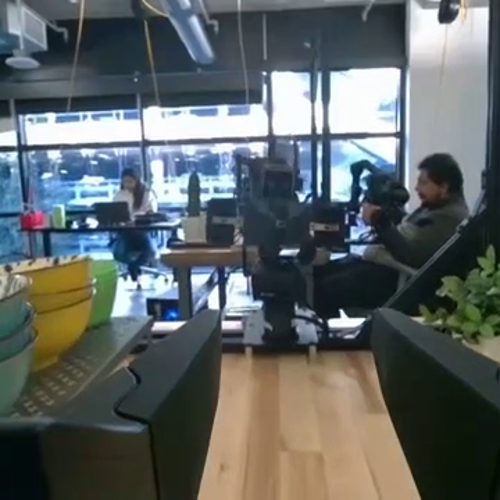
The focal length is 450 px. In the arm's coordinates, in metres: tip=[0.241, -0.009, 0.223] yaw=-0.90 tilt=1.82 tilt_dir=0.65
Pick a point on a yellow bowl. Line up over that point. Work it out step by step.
Yellow bowl: at (59, 324)
Where the gripper would land: below the image
Gap right in the image ≈ -0.168 m
Gap up in the image ≈ 0.233 m
Image right, in the arm's axes = (cos(yaw), sin(yaw)) = (cos(-0.90), sin(-0.90)) = (0.622, -0.783)
Image up, in the arm's axes = (-sin(yaw), cos(yaw)) = (0.783, 0.622)
Move = gap right × image right + gap up × image up = -0.168 × (0.622, -0.783) + 0.233 × (0.783, 0.622) = (0.078, 0.276) m
Goal = tip + move = (0.241, -0.009) + (0.078, 0.276) = (0.319, 0.267) m
Distance to move = √(0.078² + 0.276²) = 0.287 m
Already lined up (within 0.02 m)? 0.287 ≥ 0.02, so no
